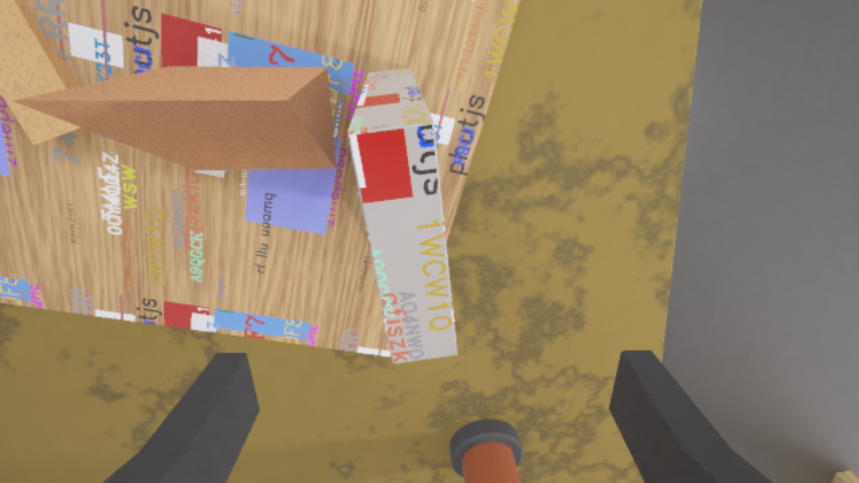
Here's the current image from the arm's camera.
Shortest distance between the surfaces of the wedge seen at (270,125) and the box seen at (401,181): 3.1 cm
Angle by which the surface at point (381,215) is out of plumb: 90 deg
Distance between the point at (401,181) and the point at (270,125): 10.9 cm
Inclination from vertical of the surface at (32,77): 82 deg
